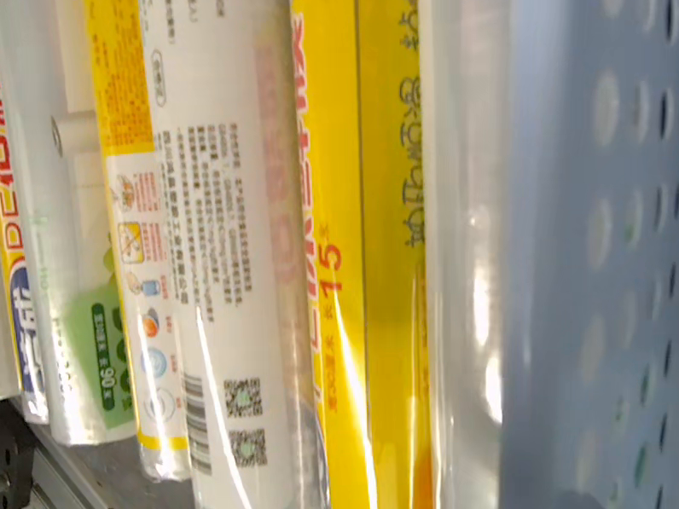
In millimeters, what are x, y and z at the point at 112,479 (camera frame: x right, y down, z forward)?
(-115, 108, 310)

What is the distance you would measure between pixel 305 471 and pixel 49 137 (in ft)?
0.456

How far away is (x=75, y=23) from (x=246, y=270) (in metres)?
0.109

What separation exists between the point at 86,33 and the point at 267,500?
0.144m

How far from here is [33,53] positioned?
0.686 feet

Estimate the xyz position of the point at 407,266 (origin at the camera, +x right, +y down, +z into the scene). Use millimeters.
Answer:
(15, 2, 119)

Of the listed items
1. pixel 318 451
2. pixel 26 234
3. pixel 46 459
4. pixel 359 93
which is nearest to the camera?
pixel 359 93

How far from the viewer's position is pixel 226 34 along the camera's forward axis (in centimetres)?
15.1

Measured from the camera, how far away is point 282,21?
5.91 inches

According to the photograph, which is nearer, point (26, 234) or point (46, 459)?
point (26, 234)

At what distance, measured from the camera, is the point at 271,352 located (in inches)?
6.31

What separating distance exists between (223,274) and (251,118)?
1.58 inches

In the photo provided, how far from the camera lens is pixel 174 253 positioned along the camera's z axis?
168mm

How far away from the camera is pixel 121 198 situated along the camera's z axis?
7.49 inches

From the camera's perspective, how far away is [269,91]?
0.500ft

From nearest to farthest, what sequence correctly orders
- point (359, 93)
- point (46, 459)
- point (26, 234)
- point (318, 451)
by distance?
1. point (359, 93)
2. point (318, 451)
3. point (26, 234)
4. point (46, 459)

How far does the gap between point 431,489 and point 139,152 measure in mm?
127

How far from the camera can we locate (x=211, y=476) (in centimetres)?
17.0

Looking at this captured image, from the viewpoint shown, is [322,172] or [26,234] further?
[26,234]

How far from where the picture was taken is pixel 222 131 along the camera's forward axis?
0.155m

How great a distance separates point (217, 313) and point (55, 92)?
0.341 ft

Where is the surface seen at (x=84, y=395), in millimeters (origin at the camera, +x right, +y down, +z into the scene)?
(-92, 48, 222)
